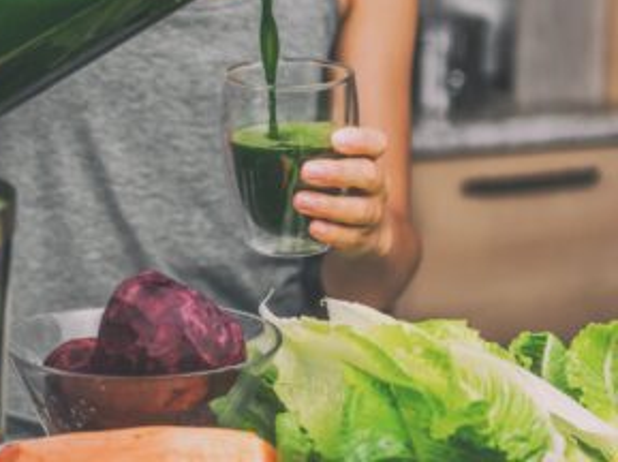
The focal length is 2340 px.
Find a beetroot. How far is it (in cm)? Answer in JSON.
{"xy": [163, 330], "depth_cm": 128.0}
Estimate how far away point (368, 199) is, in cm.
153.3
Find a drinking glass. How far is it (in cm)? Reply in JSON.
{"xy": [281, 144], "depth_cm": 149.2}
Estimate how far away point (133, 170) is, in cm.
198.5
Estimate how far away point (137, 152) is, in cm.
198.2
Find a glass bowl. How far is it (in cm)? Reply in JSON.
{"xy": [112, 392], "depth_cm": 127.8}
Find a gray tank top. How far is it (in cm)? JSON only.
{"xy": [155, 144], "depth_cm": 198.1}
